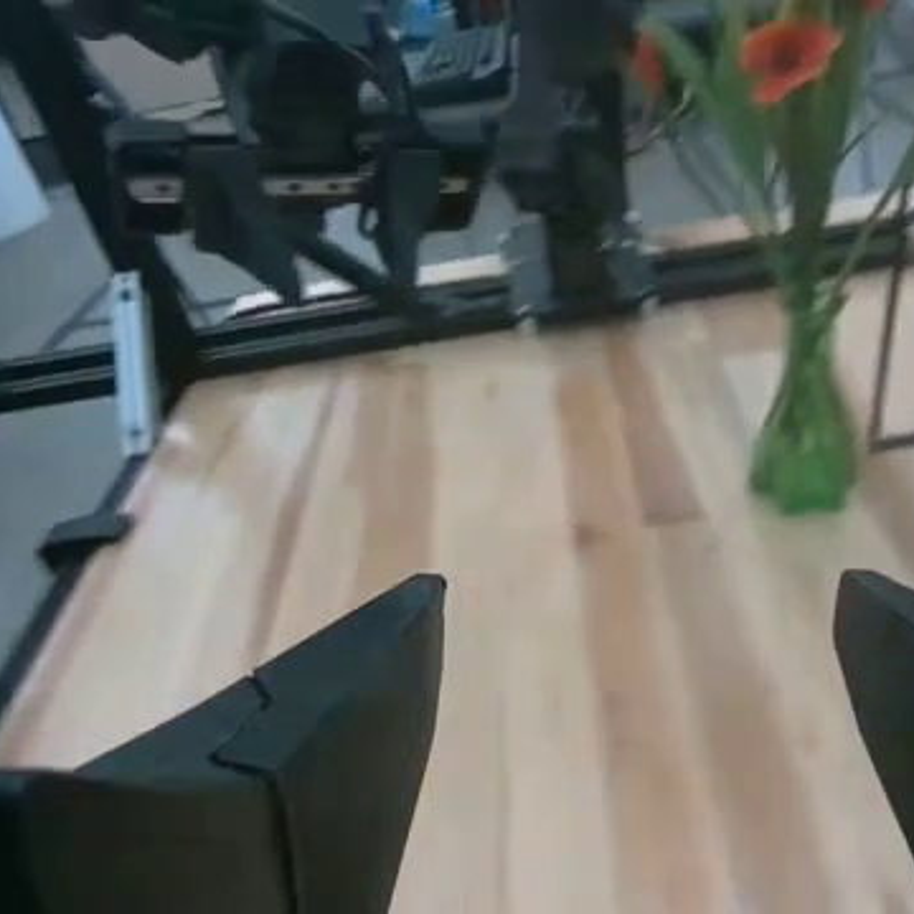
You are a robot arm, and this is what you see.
you're the gripper. is the green vase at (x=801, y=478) less than 21 centimetres from your fingertips?
Answer:
nope
